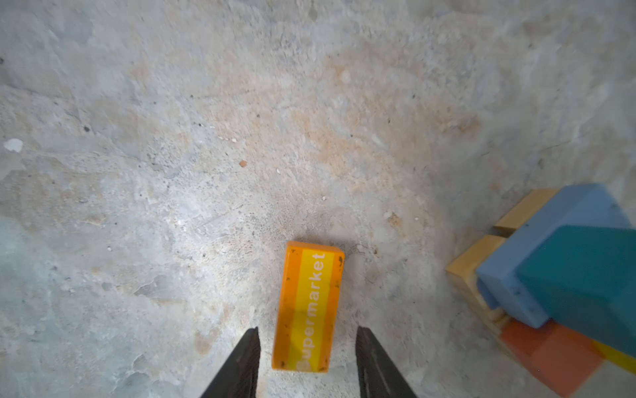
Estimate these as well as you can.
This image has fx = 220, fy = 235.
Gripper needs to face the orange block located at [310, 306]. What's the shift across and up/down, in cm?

0.3 right and 0.4 up

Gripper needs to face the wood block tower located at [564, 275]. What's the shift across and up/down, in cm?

10.0 right and 3.0 up

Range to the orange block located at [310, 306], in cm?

10.4

